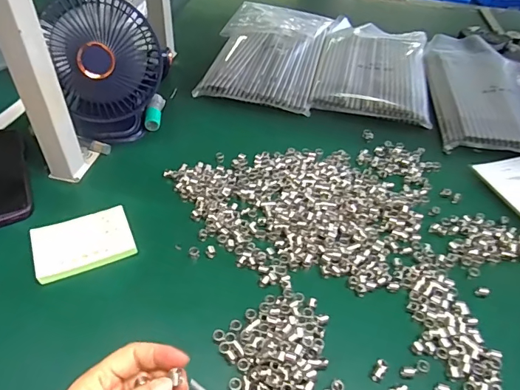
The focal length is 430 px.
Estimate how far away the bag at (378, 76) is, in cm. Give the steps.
Endpoints: (310, 95), (428, 95)
Real size: about 21.1 cm
Size in the image = 428 - 310 = 118 px
Depth = focal length * real size / size in the image = 430 * 21.1 / 118 = 76.9 cm
